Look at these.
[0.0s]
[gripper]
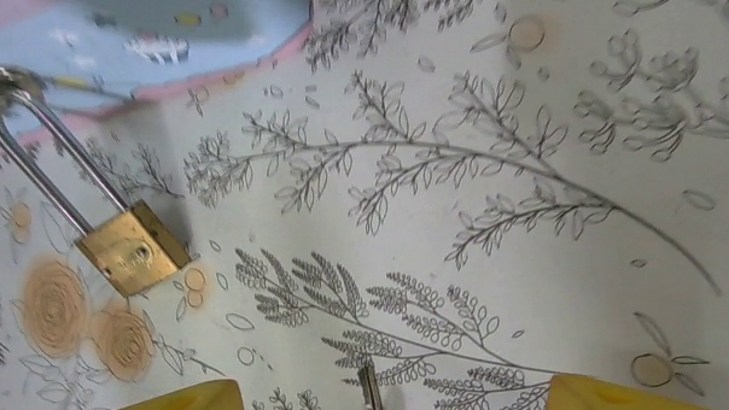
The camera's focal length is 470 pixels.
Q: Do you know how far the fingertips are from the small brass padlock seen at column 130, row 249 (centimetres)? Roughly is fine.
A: 10 cm
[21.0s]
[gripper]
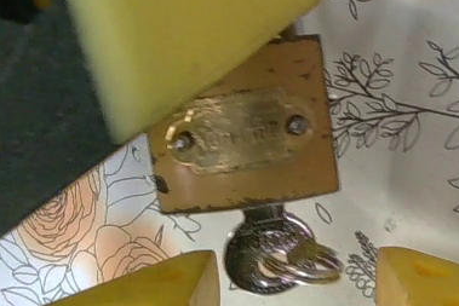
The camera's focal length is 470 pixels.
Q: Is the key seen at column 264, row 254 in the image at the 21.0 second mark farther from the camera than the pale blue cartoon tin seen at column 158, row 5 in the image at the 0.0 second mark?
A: no
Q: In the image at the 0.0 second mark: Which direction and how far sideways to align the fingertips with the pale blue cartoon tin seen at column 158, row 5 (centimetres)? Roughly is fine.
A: left 6 cm
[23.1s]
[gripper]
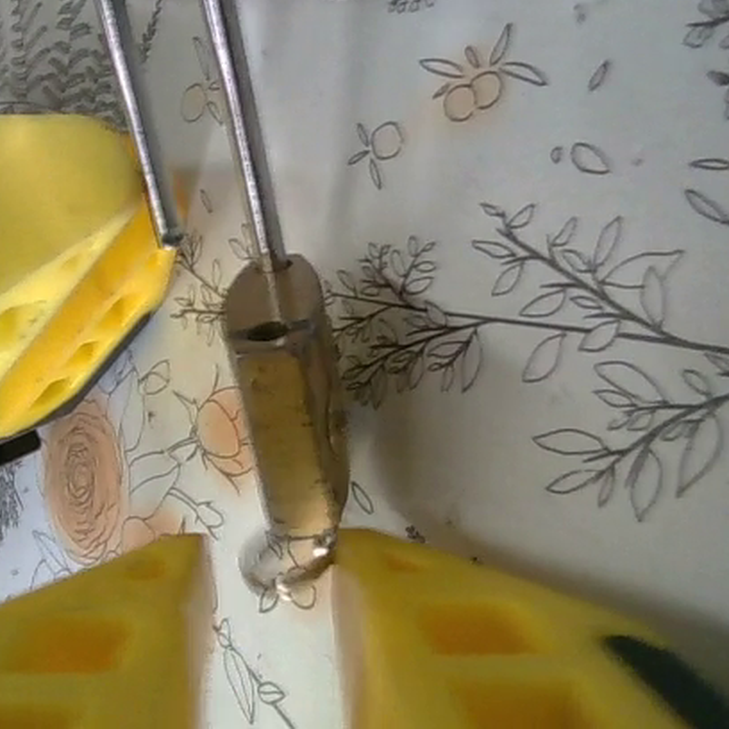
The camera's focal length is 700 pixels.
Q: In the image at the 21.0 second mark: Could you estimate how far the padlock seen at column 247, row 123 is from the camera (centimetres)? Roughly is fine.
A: 7 cm
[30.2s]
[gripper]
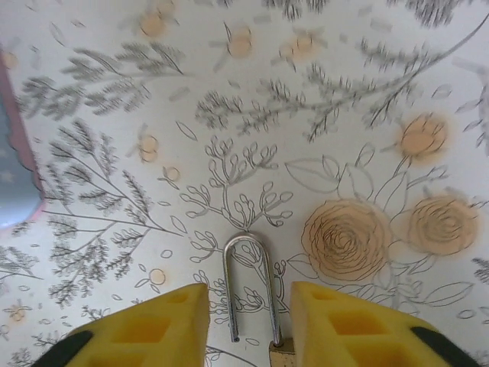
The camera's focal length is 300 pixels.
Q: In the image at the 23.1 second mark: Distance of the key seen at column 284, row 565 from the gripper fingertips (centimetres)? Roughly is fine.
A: 2 cm
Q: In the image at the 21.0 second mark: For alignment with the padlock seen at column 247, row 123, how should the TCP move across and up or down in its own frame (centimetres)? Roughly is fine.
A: left 1 cm and up 4 cm
